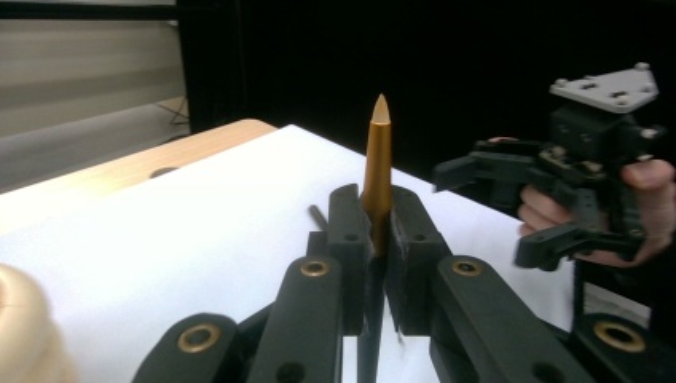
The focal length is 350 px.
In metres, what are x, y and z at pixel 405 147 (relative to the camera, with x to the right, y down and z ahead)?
(0.225, -0.148, 1.158)

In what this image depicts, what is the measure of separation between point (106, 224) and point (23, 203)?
0.395ft

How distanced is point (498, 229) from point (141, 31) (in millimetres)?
1632

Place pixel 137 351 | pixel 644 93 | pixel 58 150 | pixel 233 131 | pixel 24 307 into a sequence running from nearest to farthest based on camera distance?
pixel 24 307
pixel 644 93
pixel 137 351
pixel 233 131
pixel 58 150

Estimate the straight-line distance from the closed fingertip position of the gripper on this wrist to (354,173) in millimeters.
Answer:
432

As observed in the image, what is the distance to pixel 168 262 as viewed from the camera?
13.04 inches

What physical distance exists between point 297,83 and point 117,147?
104.0 cm

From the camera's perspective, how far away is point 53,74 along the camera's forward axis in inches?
49.19

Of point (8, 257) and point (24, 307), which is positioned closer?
point (24, 307)

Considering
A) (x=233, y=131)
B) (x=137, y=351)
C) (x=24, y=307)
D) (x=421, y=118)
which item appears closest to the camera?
(x=24, y=307)

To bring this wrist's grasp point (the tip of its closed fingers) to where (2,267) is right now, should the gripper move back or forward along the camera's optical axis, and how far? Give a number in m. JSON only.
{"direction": "forward", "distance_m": 0.072}

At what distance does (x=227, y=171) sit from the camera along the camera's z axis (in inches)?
19.02

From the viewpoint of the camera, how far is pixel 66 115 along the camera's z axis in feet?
4.388

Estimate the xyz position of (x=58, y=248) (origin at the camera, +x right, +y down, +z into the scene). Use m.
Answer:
(-0.262, 0.053, 0.321)

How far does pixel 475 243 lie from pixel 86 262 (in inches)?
16.79

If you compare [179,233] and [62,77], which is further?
[62,77]

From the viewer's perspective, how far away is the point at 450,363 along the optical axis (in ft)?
0.220

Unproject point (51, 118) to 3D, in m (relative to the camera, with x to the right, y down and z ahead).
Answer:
(-1.084, -0.276, 1.298)

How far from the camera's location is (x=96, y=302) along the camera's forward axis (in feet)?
0.928

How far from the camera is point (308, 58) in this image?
48.74 inches

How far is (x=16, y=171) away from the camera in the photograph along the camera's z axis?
4.454ft

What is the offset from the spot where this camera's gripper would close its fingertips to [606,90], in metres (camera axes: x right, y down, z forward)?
(0.175, -0.077, 0.122)

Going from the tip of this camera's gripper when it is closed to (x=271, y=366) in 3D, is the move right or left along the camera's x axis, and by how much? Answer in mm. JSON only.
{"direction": "left", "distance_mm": 19}

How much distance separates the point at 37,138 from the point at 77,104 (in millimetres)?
243

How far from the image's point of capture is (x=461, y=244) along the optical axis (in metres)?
0.436

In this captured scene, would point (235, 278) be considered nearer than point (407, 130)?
Yes

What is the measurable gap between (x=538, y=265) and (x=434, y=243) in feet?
0.564
